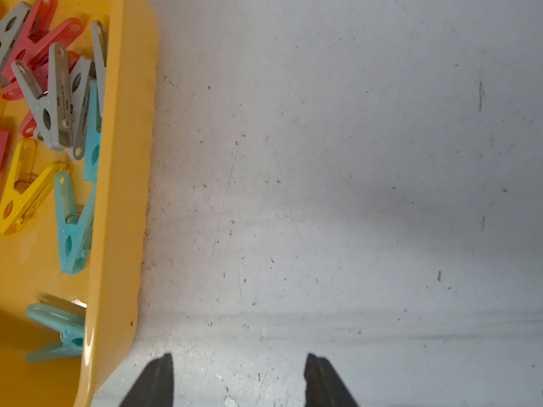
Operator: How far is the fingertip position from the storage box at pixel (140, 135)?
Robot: Around 0.124 m to the storage box at pixel (140, 135).
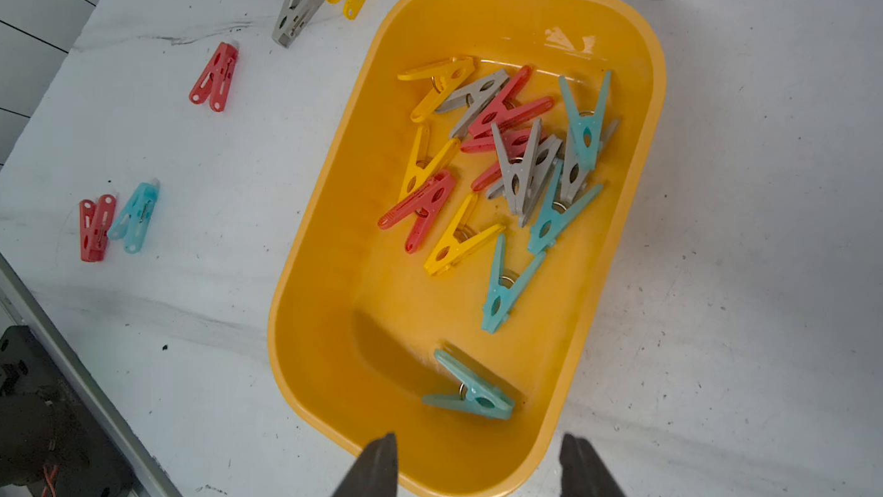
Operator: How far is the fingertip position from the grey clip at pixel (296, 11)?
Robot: Around 0.369 m to the grey clip at pixel (296, 11).
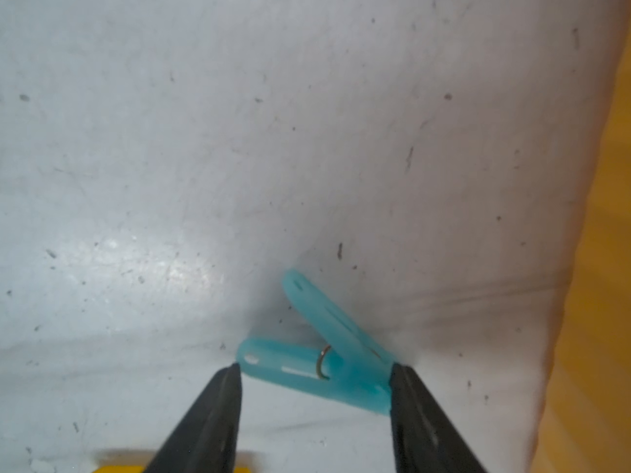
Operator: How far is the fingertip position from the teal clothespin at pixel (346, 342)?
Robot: Around 0.014 m to the teal clothespin at pixel (346, 342).
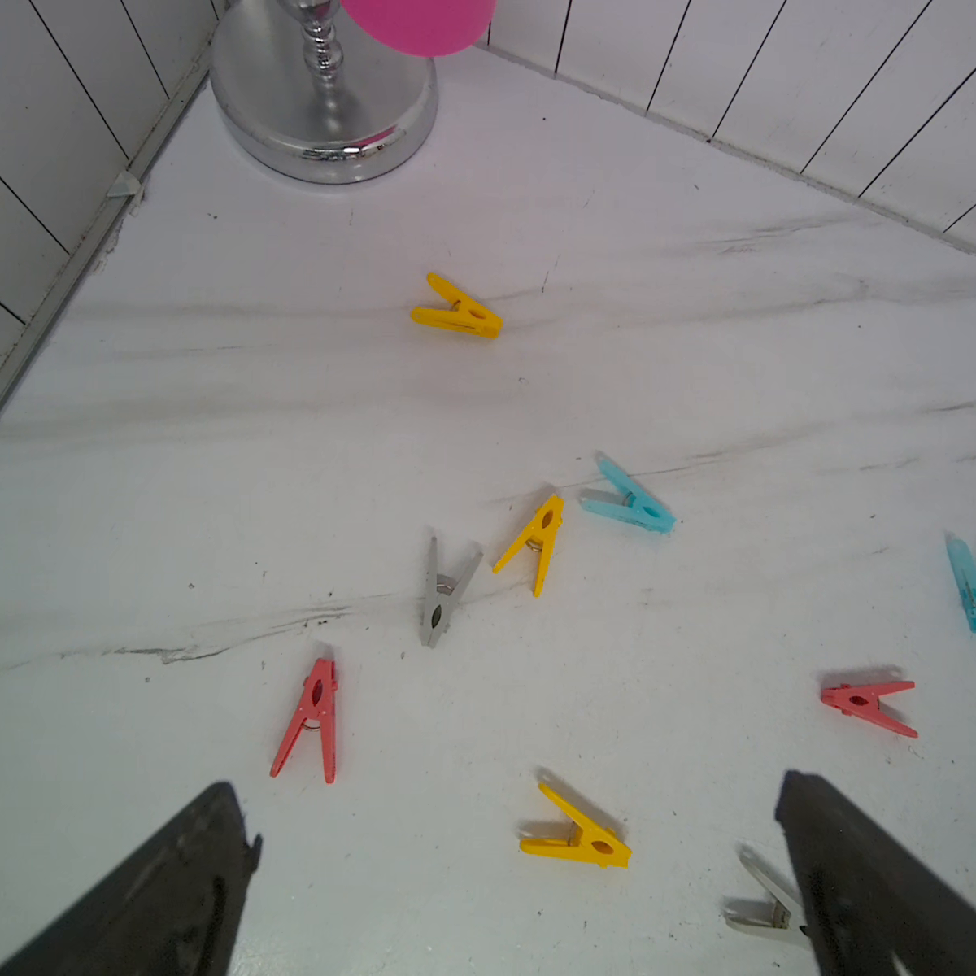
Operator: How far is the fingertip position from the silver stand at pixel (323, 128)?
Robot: Around 0.392 m to the silver stand at pixel (323, 128).
